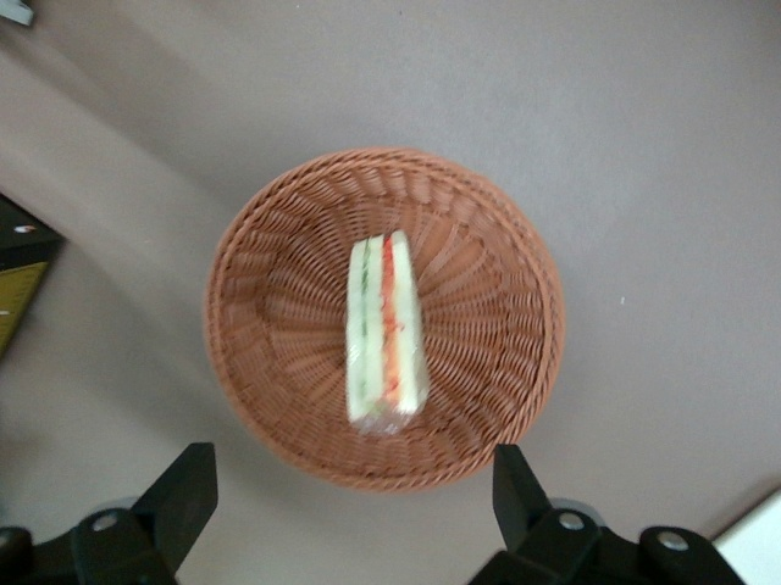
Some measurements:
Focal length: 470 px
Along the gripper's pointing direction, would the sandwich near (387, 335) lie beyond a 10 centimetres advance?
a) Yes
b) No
a
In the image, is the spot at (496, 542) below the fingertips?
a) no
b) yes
b
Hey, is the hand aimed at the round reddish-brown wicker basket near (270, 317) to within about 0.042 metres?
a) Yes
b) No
b
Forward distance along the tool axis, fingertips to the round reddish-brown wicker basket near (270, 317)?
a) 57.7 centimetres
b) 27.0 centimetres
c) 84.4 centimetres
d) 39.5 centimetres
b
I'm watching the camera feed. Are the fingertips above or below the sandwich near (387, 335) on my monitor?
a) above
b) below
b
